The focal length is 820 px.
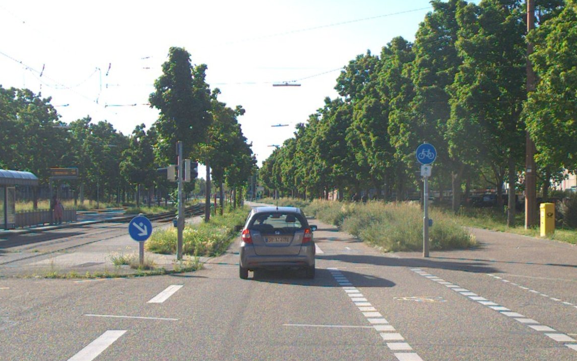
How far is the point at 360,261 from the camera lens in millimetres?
22843

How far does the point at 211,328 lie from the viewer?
34.4 ft

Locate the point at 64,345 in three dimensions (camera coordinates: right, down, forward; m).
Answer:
(-2.53, 1.78, 9.28)

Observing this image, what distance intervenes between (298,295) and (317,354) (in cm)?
547

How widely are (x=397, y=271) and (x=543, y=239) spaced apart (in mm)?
11551

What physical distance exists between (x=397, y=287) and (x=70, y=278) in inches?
285

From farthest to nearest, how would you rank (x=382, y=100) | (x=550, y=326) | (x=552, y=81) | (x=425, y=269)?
(x=382, y=100)
(x=552, y=81)
(x=425, y=269)
(x=550, y=326)

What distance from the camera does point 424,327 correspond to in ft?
34.3

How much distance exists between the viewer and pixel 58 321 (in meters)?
11.1

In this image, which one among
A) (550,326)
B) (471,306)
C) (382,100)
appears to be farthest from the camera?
(382,100)

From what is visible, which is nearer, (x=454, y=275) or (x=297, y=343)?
(x=297, y=343)

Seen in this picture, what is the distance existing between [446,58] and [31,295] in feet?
125

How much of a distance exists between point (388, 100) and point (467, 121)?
21045 mm

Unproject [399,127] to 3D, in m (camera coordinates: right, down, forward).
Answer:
(7.20, -3.29, 52.82)

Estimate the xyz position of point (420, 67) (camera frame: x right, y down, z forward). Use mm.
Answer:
(8153, -6648, 50320)

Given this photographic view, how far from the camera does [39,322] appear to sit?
36.3ft

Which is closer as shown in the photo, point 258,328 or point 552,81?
point 258,328

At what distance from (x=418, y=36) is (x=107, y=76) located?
31.0 meters

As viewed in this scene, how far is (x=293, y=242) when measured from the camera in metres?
16.9

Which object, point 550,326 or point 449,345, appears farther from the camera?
point 550,326

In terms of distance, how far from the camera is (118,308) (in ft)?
41.2

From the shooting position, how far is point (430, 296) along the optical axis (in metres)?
14.1

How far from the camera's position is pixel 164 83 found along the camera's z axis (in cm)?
2925
